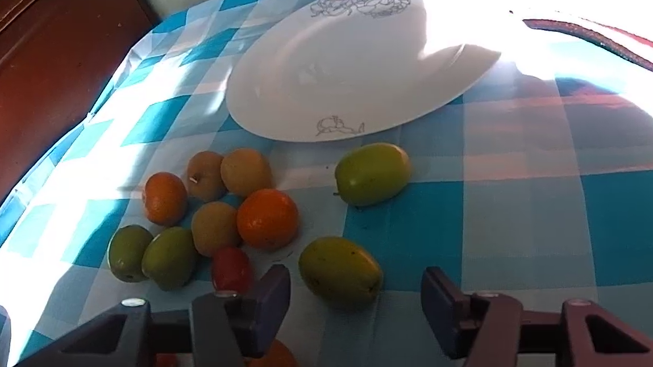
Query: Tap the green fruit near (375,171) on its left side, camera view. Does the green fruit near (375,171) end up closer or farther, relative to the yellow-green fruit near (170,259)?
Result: farther
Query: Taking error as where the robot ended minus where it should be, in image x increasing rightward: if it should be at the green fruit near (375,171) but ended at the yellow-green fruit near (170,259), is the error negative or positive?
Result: negative
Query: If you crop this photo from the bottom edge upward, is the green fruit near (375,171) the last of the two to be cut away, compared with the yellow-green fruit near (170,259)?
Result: yes
